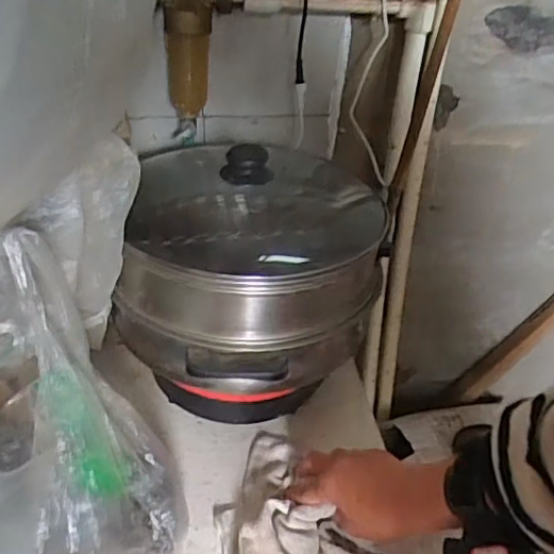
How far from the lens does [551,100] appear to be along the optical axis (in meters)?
0.890

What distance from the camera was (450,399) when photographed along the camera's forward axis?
123.5cm

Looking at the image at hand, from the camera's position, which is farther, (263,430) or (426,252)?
(426,252)

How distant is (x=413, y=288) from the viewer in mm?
1046

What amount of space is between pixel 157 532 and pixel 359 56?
2.048ft

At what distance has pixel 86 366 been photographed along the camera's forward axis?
53.1cm

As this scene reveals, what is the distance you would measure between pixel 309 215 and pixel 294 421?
24.2 cm

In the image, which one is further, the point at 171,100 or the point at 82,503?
the point at 171,100

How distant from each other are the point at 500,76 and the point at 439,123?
0.098 meters

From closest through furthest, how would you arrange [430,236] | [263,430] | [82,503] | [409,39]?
[82,503] → [263,430] → [409,39] → [430,236]

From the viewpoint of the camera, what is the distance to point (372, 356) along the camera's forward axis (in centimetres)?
109.2

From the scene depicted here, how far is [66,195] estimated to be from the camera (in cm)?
51.1

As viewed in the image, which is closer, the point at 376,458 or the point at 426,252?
the point at 376,458

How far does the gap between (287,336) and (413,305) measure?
531 mm

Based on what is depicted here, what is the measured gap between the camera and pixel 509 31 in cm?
82.5

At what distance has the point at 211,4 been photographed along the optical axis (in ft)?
2.426

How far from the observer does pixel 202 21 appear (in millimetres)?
750

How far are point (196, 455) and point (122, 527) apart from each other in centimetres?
17.0

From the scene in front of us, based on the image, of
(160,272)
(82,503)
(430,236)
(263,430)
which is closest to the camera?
(82,503)

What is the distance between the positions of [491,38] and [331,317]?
47.6 cm

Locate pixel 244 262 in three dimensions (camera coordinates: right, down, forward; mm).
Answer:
(-37, -17, 692)

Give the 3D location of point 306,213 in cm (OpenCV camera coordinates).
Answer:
(3.4, -7.5, 73.2)

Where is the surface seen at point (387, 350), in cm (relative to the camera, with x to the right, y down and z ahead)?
(19.2, 12.8, 109.7)
